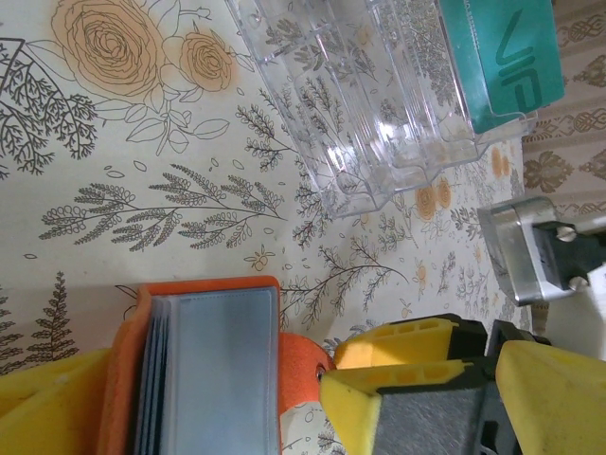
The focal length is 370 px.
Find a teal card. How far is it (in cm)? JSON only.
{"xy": [504, 43], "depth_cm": 20.3}
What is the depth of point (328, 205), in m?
0.227
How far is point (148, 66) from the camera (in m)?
0.149
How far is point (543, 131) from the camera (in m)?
0.594
